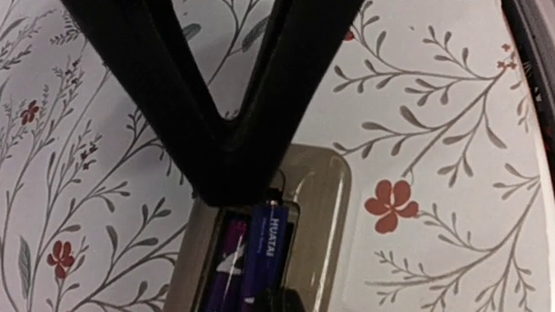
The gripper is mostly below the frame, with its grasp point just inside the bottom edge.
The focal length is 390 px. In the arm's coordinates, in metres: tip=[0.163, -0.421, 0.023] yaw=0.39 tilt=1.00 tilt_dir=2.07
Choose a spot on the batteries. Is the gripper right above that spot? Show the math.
Batteries: pixel (266, 252)
Going straight down, the gripper lands at: (291, 308)
Offset right in the image ≈ -0.002 m
Offset up in the image ≈ 0.015 m
Image right, in the arm's axes = (cos(yaw), sin(yaw)) = (cos(0.39), sin(0.39)) = (0.925, 0.380)
Image up, in the arm's axes = (-sin(yaw), cos(yaw)) = (-0.380, 0.925)
Move = offset right × image right + offset up × image up = -0.002 × (0.925, 0.380) + 0.015 × (-0.380, 0.925) = (-0.008, 0.013) m
Target = tip + move = (0.163, -0.421) + (-0.008, 0.013) = (0.155, -0.408) m
Length of the move = √((-0.008)² + 0.013²) = 0.015 m
Lined up (within 0.02 m)? 0.015 < 0.02, so yes
